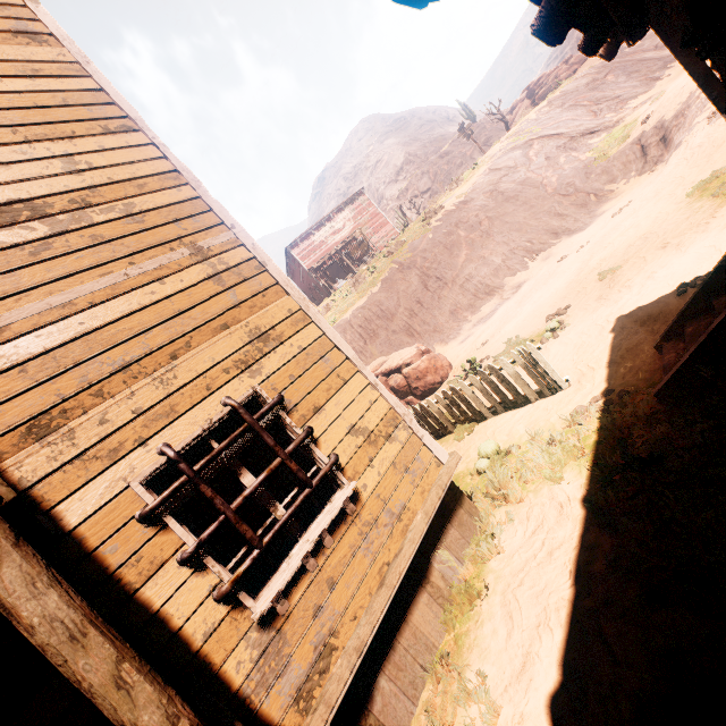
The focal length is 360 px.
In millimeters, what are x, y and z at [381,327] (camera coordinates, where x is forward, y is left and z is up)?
(18828, -971, 1853)

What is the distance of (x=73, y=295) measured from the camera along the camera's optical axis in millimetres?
3281

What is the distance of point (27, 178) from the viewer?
11.5 ft

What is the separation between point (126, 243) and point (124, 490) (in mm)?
2487

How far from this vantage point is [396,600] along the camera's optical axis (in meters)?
3.77

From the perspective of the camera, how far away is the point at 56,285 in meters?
3.26

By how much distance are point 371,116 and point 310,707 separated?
94.8 m

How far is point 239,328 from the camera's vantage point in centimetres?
402

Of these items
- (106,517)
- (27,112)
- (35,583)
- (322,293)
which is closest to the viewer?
(35,583)

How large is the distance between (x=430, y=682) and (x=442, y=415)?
5.04 metres

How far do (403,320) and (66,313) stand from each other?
16172 millimetres

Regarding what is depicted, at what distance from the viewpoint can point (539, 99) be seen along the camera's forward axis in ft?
116

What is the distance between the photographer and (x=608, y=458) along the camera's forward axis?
4062 millimetres

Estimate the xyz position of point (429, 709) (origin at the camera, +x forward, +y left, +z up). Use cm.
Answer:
(329, -60, -314)

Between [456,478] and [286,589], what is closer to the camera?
[286,589]

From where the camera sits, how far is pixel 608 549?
334 cm

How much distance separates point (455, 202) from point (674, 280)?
687 inches

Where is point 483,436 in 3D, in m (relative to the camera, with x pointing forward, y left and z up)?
(6.95, -2.31, -1.40)

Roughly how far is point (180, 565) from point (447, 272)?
714 inches

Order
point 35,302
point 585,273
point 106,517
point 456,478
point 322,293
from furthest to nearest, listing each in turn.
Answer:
point 322,293
point 585,273
point 456,478
point 35,302
point 106,517

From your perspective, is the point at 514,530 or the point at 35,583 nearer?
the point at 35,583

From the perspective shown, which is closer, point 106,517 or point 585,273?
point 106,517

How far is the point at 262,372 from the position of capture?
3949 millimetres
